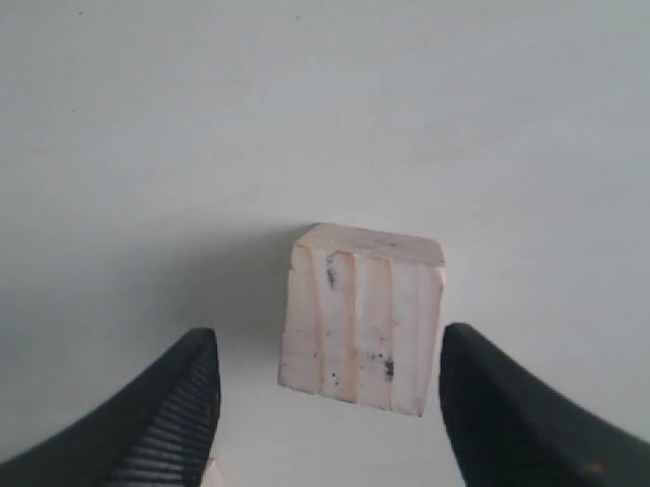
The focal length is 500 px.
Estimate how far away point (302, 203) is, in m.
0.212
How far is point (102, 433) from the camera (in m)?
0.075
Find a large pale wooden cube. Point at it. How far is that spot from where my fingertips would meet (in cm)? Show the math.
Where the fingertips would meet: at (329, 364), depth ≈ 12.0 cm
Large pale wooden cube: at (364, 286), depth ≈ 15.9 cm
Forward = object depth - fingertip depth = 15.9 - 12.0 = 3.9 cm
Right of the fingertips ≈ 1.2 cm
Down from the fingertips ≈ -1.4 cm
Total distance = √(forward² + right² + down²) = √(3.9² + 1.2² + (-1.4)²) = 4.3 cm
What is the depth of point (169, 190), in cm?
22.2
